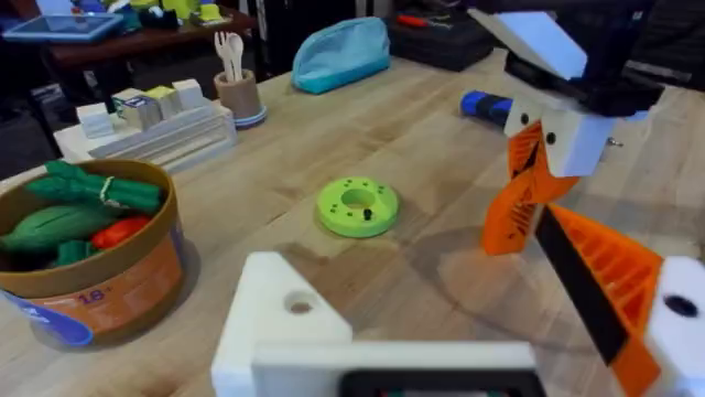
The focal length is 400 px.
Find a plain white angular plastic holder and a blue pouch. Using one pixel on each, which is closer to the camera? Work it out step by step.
Plain white angular plastic holder: pixel (288, 352), depth ≈ 8.7 cm
Blue pouch: pixel (344, 53), depth ≈ 72.1 cm
Comparison: 8.7 < 72.1
Answer: plain white angular plastic holder
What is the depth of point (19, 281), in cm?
25.1
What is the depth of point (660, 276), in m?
0.114
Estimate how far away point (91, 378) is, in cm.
29.8
